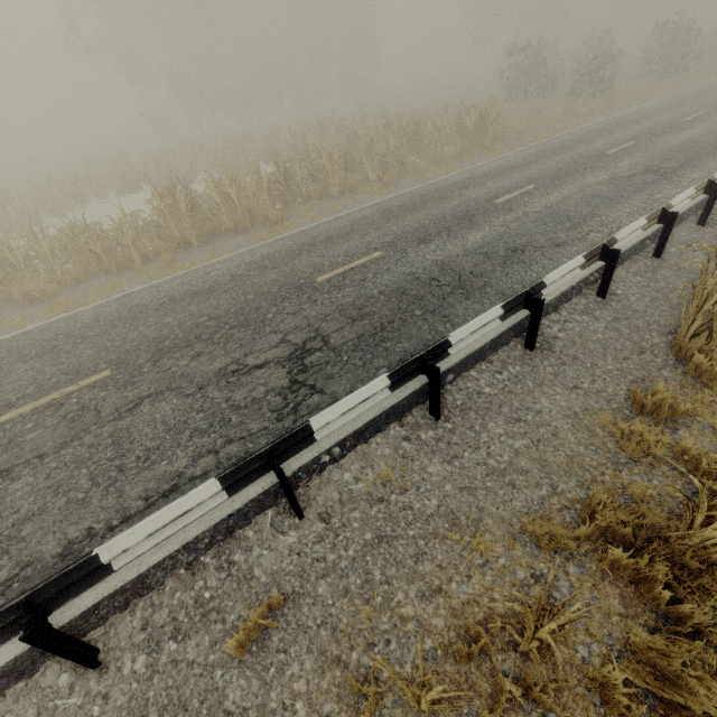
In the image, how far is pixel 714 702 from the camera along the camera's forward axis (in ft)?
7.36

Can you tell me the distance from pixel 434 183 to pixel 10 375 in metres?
12.6

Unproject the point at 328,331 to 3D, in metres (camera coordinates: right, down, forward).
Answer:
(-0.51, -0.47, 6.11)

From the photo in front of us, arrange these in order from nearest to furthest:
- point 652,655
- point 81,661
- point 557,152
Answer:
point 652,655 → point 81,661 → point 557,152

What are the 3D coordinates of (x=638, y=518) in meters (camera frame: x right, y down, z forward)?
(2.47, 1.41, 3.17)

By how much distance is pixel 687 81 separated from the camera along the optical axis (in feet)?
78.4

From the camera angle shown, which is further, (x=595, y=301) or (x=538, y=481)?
(x=595, y=301)

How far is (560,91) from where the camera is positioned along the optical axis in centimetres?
2592

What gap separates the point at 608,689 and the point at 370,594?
1.79m

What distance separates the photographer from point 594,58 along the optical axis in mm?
22031

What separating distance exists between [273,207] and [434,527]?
12563 mm

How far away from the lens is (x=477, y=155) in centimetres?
1577

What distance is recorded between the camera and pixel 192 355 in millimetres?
6035

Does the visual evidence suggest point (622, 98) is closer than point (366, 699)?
No

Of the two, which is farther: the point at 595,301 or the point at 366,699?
the point at 595,301

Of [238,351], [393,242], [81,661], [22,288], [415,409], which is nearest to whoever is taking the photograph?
[81,661]

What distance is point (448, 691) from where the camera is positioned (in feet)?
8.71

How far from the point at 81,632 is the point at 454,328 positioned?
221 inches

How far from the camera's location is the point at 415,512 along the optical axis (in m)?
3.74

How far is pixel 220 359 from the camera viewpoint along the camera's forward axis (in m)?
5.86
